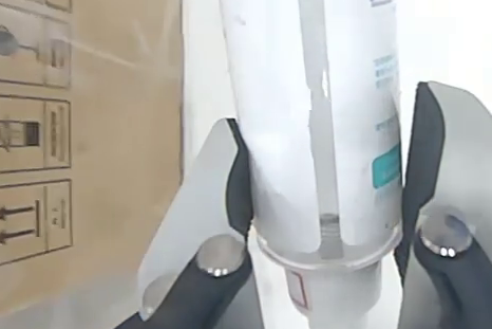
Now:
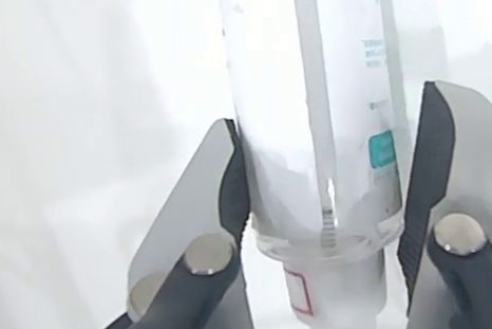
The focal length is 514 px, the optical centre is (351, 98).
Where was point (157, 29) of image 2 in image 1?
hidden
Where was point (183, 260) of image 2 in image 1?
on the gripper
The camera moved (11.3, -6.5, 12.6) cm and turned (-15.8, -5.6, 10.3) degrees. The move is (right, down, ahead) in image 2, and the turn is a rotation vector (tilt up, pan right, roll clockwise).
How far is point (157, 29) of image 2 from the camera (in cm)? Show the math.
Match in image 1: hidden, so can't triangulate
Depth ≈ 17.4 cm
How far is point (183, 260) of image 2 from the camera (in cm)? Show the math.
Match in image 1: it moves with the camera, so can't triangulate
Depth ≈ 8.4 cm
